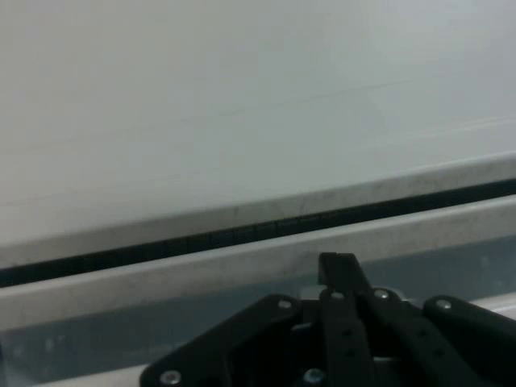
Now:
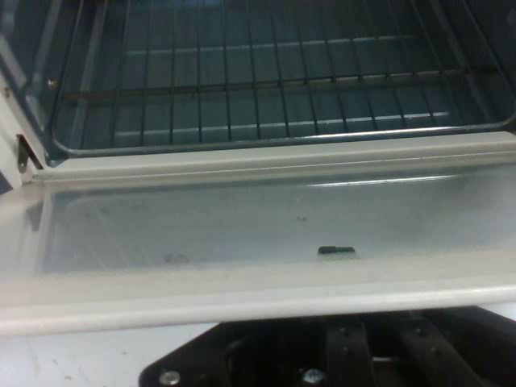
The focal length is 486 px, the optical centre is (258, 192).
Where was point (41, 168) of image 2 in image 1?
out of view
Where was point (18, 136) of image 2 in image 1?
out of view
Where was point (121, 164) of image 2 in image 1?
out of view
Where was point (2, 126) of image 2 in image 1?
out of view
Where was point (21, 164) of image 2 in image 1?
out of view
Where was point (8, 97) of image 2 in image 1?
out of view
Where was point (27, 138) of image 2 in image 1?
out of view
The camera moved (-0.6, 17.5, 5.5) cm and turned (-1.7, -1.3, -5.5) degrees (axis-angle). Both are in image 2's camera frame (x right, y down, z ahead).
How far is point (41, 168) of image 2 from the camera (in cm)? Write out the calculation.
In image 1: out of view, so can't triangulate
Estimated depth: about 34.0 cm
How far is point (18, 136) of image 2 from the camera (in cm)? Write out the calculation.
In image 1: out of view, so can't triangulate
Estimated depth: about 31.4 cm
